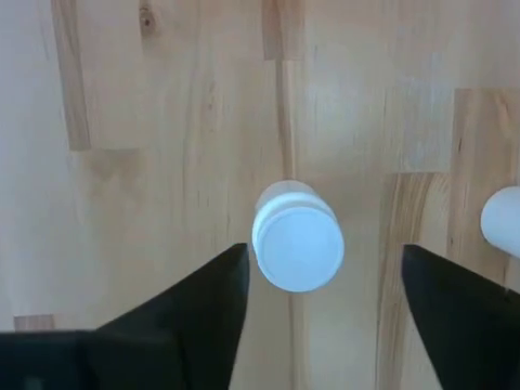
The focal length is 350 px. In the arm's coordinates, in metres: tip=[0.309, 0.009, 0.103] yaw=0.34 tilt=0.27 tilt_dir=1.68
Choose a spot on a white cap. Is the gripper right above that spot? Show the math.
White cap: at (298, 248)
Going straight down, the gripper lands at: (316, 239)
Gap right in the image ≈ -0.008 m
Gap up in the image ≈ -0.004 m
Image right, in the arm's axes = (cos(yaw), sin(yaw)) = (cos(0.34), sin(0.34)) = (0.943, 0.333)
Image up, in the arm's axes = (-sin(yaw), cos(yaw)) = (-0.333, 0.943)
Move = gap right · image right + gap up · image up = -0.008 · (0.943, 0.333) + (-0.004) · (-0.333, 0.943) = (-0.006, -0.006) m
New position = tip + move = (0.309, 0.009) + (-0.006, -0.006) = (0.303, 0.003) m
Length of the move = √((-0.006)² + (-0.006)²) = 0.008 m
Lined up (within 0.02 m)? 0.008 < 0.02, so yes
